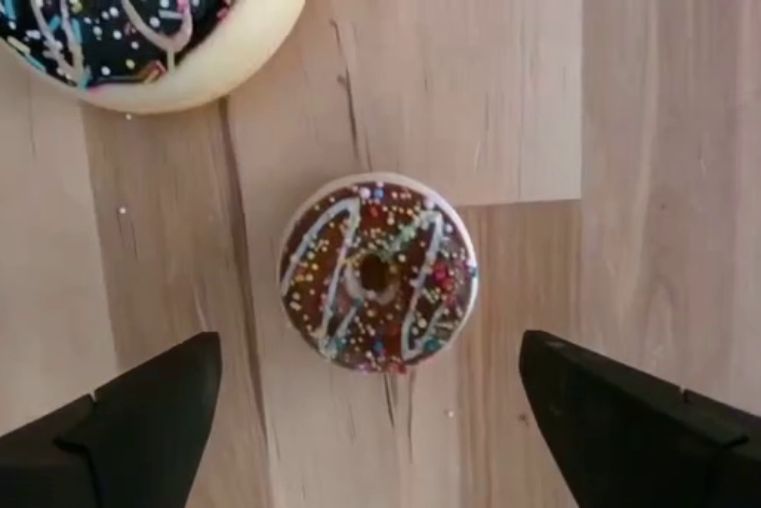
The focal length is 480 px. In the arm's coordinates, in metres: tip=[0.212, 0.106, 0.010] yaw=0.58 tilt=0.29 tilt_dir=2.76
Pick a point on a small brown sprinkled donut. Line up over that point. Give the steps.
Small brown sprinkled donut: pixel (378, 273)
Going straight down, the gripper lands at: (379, 351)
Gap right in the picture: about -0.001 m
Gap up in the picture: about 0.017 m
Picture right, in the arm's axes = (cos(yaw), sin(yaw)) = (cos(0.58), sin(0.58)) = (0.836, 0.548)
Picture up, in the arm's axes = (-sin(yaw), cos(yaw)) = (-0.548, 0.836)
Move = gap right * picture right + gap up * picture up = -0.001 * (0.836, 0.548) + 0.017 * (-0.548, 0.836) = (-0.010, 0.014) m
Goal = tip + move = (0.212, 0.106) + (-0.010, 0.014) = (0.202, 0.120) m
Distance to move = sqrt((-0.010)^2 + 0.014^2) = 0.017 m
Lined up before moving (within 0.02 m)? 0.017 < 0.02, so yes
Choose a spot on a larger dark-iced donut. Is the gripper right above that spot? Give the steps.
Larger dark-iced donut: pixel (139, 43)
Going straight down, the gripper lands at: (379, 351)
Gap right in the picture: about -0.048 m
Gap up in the picture: about 0.065 m
Picture right, in the arm's axes = (cos(yaw), sin(yaw)) = (cos(0.58), sin(0.58)) = (0.836, 0.548)
Picture up, in the arm's axes = (-sin(yaw), cos(yaw)) = (-0.548, 0.836)
Move = gap right * picture right + gap up * picture up = -0.048 * (0.836, 0.548) + 0.065 * (-0.548, 0.836) = (-0.076, 0.028) m
Goal = tip + move = (0.212, 0.106) + (-0.076, 0.028) = (0.136, 0.134) m
Distance to move = sqrt((-0.076)^2 + 0.028^2) = 0.081 m
Lined up (within 0.02 m)? 0.081 >= 0.02, so no
